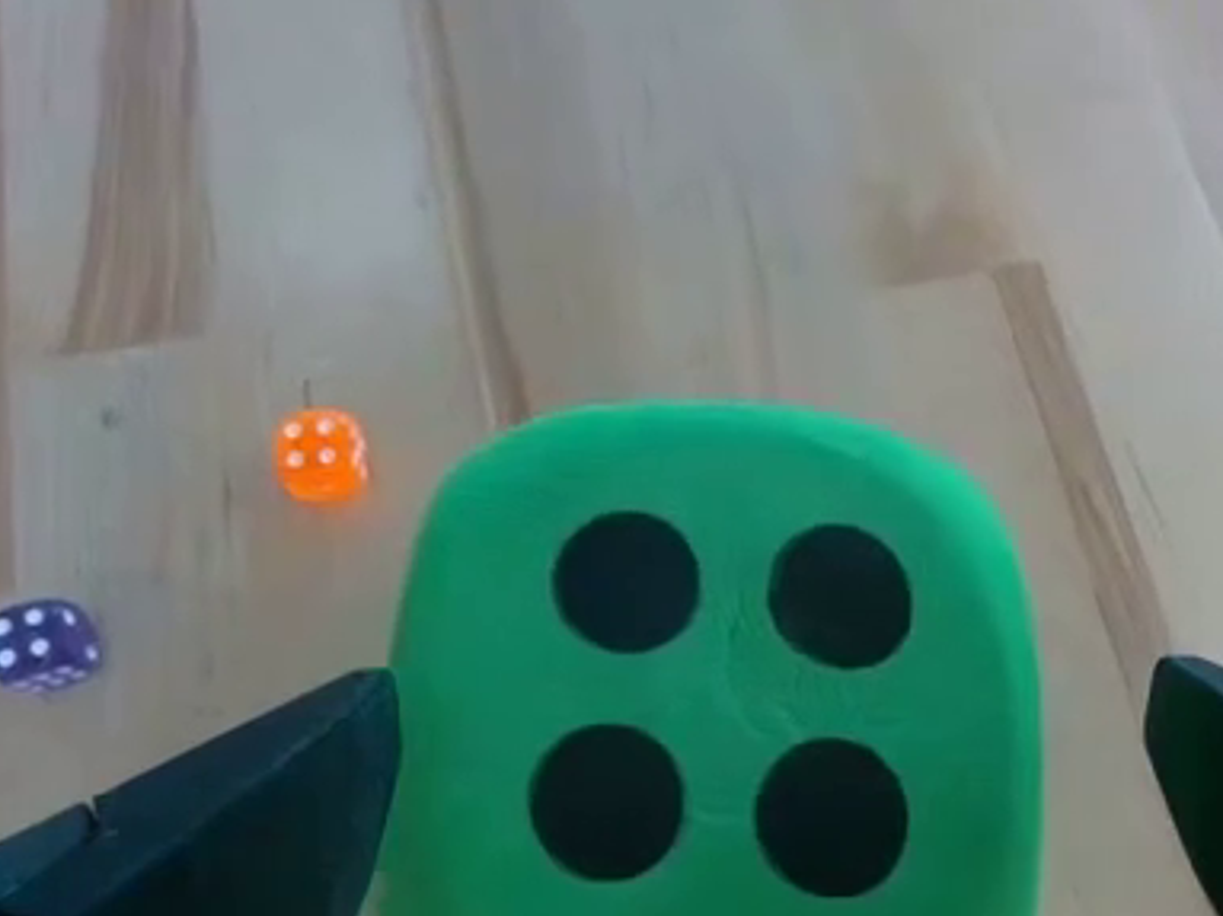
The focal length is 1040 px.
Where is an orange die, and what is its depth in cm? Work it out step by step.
Location: (317, 442)
Opposite edges: (320, 410), (320, 502)
Apparent size = 502 - 410 = 92 px
True size ≈ 1.8 cm
Depth = focal length · true size / apparent size = 1040 · 1.8 / 92 = 20.3 cm
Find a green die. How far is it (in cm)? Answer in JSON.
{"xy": [710, 882], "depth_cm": 11.3}
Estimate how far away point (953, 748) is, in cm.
11.8
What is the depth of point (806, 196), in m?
0.233
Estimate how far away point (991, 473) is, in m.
0.214
